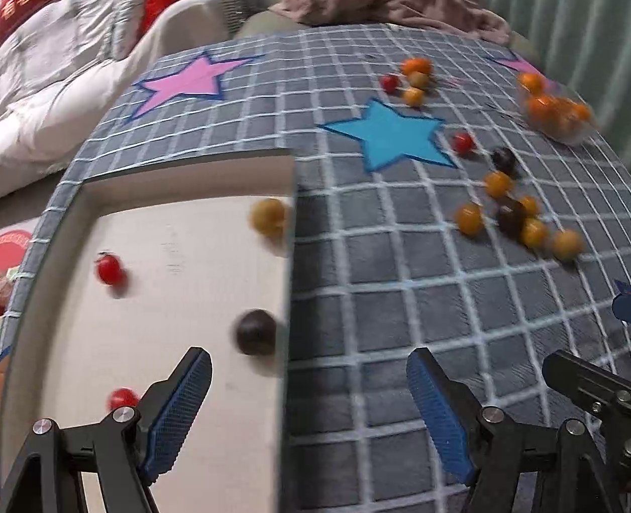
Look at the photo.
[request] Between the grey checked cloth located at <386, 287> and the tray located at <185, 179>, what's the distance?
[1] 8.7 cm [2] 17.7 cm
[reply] [2]
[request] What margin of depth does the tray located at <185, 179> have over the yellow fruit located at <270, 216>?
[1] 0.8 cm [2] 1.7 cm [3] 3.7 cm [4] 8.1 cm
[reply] [3]
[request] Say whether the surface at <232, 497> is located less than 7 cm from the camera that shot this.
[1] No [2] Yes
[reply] [1]
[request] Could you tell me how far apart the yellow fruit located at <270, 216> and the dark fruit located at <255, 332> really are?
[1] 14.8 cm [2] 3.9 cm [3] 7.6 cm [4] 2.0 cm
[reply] [3]
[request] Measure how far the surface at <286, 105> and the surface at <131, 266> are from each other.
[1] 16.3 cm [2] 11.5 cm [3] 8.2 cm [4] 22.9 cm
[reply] [4]
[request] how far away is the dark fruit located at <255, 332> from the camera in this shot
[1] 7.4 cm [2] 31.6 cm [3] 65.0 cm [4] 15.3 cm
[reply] [4]
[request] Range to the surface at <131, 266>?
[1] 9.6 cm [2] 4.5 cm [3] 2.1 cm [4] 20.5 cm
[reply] [4]
